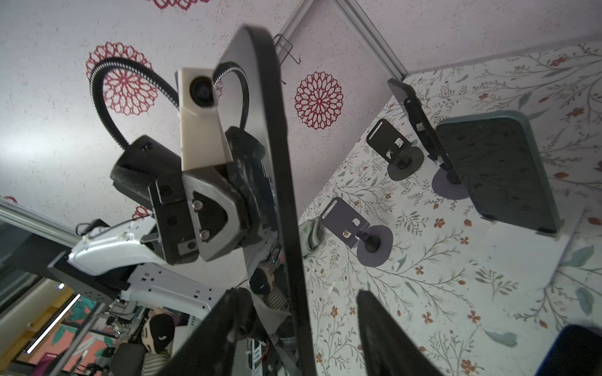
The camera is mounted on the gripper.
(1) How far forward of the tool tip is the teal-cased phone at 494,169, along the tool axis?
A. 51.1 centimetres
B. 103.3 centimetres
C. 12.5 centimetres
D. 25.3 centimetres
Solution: C
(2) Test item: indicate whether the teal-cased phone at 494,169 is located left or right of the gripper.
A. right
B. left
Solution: A
